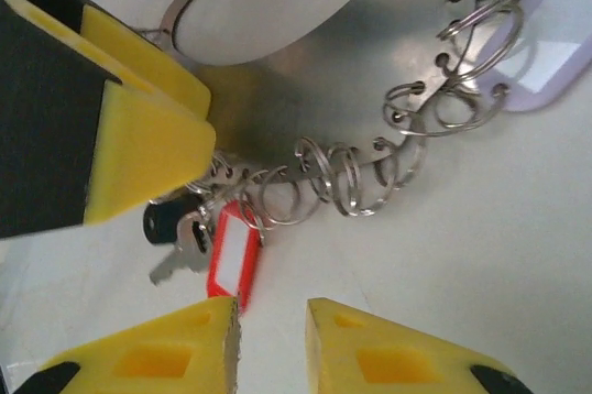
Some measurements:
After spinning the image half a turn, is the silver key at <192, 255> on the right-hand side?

yes

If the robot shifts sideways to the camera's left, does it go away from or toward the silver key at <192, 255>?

toward

